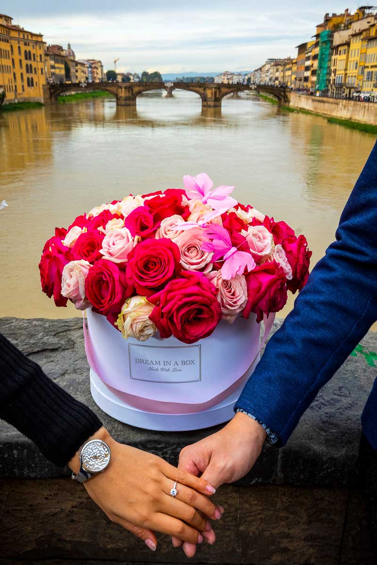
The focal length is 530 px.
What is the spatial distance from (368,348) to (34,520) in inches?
31.0

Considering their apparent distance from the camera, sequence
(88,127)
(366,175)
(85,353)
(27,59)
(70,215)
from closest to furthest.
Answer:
(366,175), (85,353), (70,215), (88,127), (27,59)

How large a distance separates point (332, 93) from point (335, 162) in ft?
81.3

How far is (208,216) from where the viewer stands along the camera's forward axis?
0.80 meters

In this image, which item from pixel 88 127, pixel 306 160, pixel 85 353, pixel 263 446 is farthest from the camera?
pixel 88 127

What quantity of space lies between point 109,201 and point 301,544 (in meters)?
7.70

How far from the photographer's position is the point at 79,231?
35.6 inches

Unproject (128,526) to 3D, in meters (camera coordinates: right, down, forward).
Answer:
(-0.08, 0.34, 0.74)

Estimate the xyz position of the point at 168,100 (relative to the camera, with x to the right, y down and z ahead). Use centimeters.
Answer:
(-211, -1912, 5572)

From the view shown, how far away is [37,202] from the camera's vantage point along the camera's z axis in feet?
26.9

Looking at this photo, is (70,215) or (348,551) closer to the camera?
(348,551)

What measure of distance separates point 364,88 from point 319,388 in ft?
108

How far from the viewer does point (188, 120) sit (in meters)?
25.9

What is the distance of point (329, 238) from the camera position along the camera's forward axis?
657 centimetres

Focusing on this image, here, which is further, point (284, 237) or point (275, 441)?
point (284, 237)

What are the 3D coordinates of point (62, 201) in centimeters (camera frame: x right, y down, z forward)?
(-196, -127, 825)

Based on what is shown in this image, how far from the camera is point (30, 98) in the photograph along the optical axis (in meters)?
36.2

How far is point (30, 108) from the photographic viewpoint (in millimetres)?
31141

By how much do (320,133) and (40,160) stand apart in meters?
10.6

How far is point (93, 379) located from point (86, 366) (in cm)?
18

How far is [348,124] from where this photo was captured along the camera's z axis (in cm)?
2055

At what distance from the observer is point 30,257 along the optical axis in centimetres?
584

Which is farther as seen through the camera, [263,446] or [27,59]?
[27,59]
